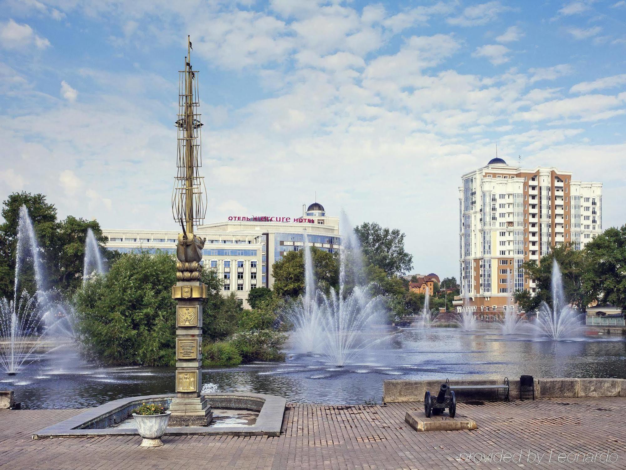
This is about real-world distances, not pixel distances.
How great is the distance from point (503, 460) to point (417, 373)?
66.6ft

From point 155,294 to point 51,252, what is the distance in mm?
28488

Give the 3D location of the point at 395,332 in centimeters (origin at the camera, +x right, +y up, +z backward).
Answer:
(953, -1122, -7462)

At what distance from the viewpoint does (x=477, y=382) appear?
18359 millimetres

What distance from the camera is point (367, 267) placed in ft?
252

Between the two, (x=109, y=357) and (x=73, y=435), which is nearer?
(x=73, y=435)

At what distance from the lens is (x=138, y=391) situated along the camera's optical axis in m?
25.7

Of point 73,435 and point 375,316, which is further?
point 375,316

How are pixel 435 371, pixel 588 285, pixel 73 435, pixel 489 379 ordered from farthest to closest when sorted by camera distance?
pixel 588 285 → pixel 435 371 → pixel 489 379 → pixel 73 435

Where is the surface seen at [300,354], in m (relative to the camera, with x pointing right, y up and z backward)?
(-0.82, -7.87, -42.81)

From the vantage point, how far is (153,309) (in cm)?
3578

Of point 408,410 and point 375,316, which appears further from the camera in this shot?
point 375,316

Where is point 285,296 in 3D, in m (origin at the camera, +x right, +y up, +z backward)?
(-3.03, -6.80, -71.69)

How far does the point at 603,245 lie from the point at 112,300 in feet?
191

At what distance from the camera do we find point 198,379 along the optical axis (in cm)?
1545

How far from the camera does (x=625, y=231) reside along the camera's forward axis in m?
73.1

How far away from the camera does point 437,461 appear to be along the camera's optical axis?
11.4 metres

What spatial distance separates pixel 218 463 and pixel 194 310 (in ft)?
16.4

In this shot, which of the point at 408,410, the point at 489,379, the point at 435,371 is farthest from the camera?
the point at 435,371

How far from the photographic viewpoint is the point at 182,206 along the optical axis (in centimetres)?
1611

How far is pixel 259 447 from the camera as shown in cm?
1248

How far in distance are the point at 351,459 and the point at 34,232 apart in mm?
54590

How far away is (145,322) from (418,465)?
2695 cm
